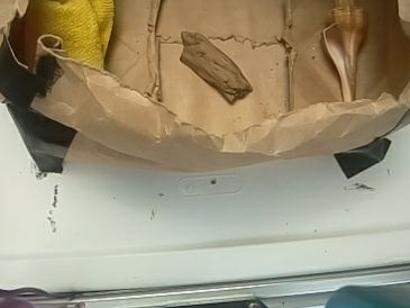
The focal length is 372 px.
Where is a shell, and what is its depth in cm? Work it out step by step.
Location: (342, 44)
Edge pixels: (323, 42), (360, 48)
Apparent size = √((360 − 323)² + (48 − 42)²) = 37 px
True size ≈ 2.8 cm
Depth = focal length × true size ÷ apparent size = 372 × 2.8 ÷ 37 = 28.2 cm
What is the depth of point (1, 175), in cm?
29.0
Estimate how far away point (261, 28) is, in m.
0.297
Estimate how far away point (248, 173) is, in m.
0.292
